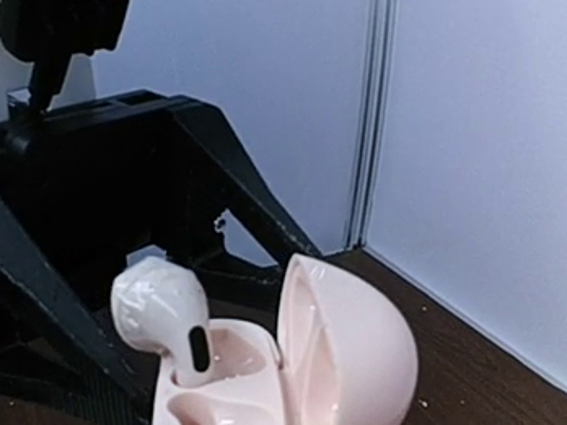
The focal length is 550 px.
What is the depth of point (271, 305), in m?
0.159
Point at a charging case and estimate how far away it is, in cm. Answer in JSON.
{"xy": [318, 401], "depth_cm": 6.9}
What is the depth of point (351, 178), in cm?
95.1
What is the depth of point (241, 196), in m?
0.158
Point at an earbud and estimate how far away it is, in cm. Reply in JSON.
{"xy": [158, 300], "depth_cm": 8.7}
